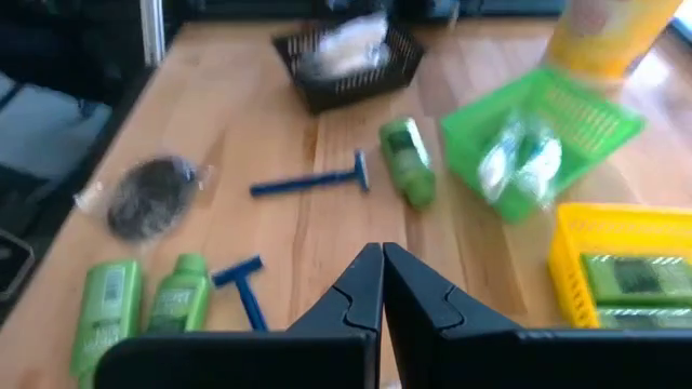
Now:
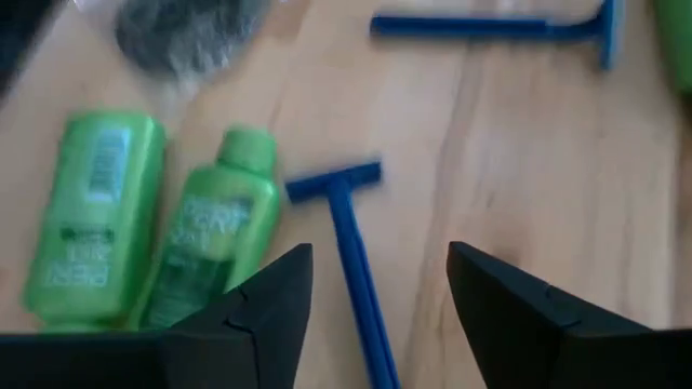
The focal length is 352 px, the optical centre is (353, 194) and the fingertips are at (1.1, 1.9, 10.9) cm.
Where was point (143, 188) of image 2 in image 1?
[133, 295]
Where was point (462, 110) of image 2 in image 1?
[301, 224]
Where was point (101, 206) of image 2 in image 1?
[112, 307]
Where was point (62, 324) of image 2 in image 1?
[86, 375]
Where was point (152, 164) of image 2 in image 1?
[137, 283]
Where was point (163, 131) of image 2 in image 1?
[141, 267]
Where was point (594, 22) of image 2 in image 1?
[355, 170]
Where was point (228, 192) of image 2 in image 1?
[182, 285]
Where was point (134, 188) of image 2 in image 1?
[129, 295]
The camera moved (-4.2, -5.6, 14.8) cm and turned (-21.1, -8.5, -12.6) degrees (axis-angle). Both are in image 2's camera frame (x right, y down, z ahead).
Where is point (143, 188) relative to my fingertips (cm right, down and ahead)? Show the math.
In image 1: (133, 295)
Lens distortion: small
Without the rotation = (133, 295) rotated by (21.1, 8.5, 12.6) degrees = (201, 121)
Shift in y = 121 - 188 = -67 px
Pixels from centre = 121 - 194 = -73 px
Depth = (focal length × move down - pixels from centre × move ahead) / shift = (352 × (-5.6) - (-73) × 14.8) / (-67) = (-1971.2 - (-1080.4)) / (-67) = -890.8 / (-67) = 13.3 cm
Right of the camera = (x - centre x) × depth / focal length = (143 - 353) × 13.3 / 352 = -7.9 cm
Down from the camera = (y - centre y) × depth / focal length = (188 - 194) × 13.3 / 352 = -0.2 cm
From the fingertips = (right, down, depth) - fingertips = (-7.9, -0.2, 13.3) - (1.1, 1.9, 10.9) = (-9.0, -2.1, 2.4) cm
If I closed now, would that point be between the fingertips? no
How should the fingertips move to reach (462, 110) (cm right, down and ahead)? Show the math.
In image 1: (301, 224)
Lens distortion: small
Without the rotation = (301, 224) rotated by (21.1, 8.5, 12.6) degrees = (362, 86)
Shift in x = 362 - 462 = -100 px
Pixels from centre = 362 - 353 = 9 px
Depth = (focal length × move right - pixels from centre × move ahead) / shift = (352 × (-4.2) - 9 × 14.8) / (-100) = (-1478.4 - 133.2) / (-100) = -1611.6 / (-100) = 16.1 cm
Right of the camera = (x - centre x) × depth / focal length = (462 - 353) × 16.1 / 352 = 5.0 cm
Down from the camera = (y - centre y) × depth / focal length = (110 - 194) × 16.1 / 352 = -3.8 cm
From the fingertips = (right, down, depth) - fingertips = (5.0, -3.8, 16.1) - (1.1, 1.9, 10.9) = (3.9, -5.7, 5.2) cm
If I closed now, would that point be between the fingertips? no
